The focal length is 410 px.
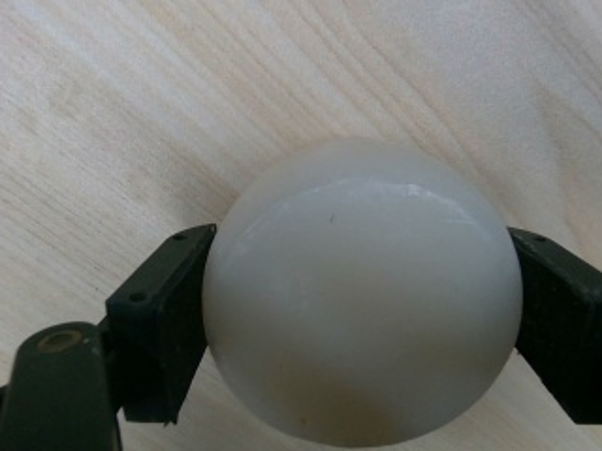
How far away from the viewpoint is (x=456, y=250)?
0.073 metres

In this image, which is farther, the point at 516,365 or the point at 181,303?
the point at 516,365

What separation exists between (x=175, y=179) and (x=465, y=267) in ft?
0.237

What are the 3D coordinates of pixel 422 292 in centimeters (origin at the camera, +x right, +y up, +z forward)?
(2.2, -1.2, 7.4)

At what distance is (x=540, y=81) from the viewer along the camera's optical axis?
0.098 m

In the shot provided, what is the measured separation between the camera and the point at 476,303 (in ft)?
0.249

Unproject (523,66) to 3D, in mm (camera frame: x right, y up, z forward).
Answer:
(55, 39, 97)

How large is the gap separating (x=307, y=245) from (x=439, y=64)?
0.058 m

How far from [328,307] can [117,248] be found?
6.5 cm

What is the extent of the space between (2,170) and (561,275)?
0.420 feet

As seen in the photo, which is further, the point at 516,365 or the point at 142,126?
the point at 516,365

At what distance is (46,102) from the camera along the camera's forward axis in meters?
0.099

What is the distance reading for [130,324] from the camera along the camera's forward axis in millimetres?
67

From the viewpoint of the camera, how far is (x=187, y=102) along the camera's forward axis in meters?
0.100

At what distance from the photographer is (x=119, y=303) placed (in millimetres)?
66

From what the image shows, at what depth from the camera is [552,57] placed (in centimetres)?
9.7

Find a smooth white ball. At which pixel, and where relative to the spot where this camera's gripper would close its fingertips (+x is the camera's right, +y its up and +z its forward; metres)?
(364,303), offset (-0.002, -0.006, -0.037)

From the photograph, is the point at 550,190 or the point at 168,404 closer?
the point at 168,404
